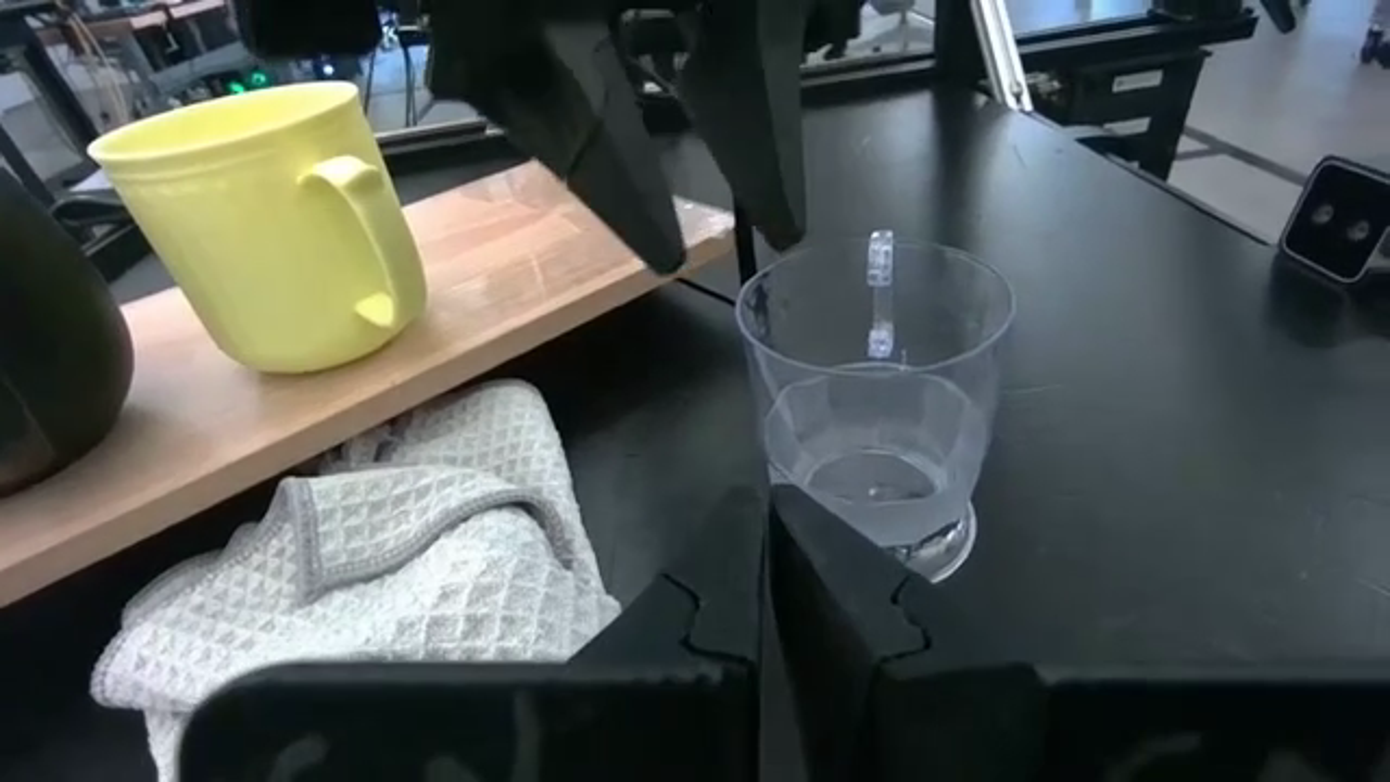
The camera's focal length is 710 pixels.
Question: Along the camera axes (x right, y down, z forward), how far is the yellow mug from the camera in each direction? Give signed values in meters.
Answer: (-0.146, -0.072, 0.225)

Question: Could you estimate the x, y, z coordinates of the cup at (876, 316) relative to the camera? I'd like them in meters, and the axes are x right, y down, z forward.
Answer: (0.058, -0.027, 0.233)

